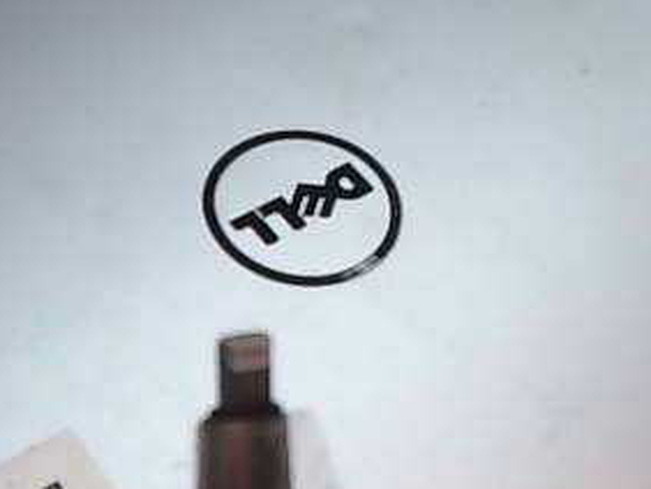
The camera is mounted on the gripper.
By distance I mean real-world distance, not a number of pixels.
Going straight from the point at x=368, y=261 to the point at x=449, y=298 covers 0.018 metres.
Going straight from the point at x=63, y=109 to the point at x=585, y=114 covers 0.113 metres.
Going straight from the point at x=485, y=275 to the point at x=525, y=181 covers 0.028 metres.
The distance between the camera and the point at x=525, y=181 comes out to 0.225 metres.
In this image, the depth of the point at x=368, y=261 is roughly 0.207 metres.
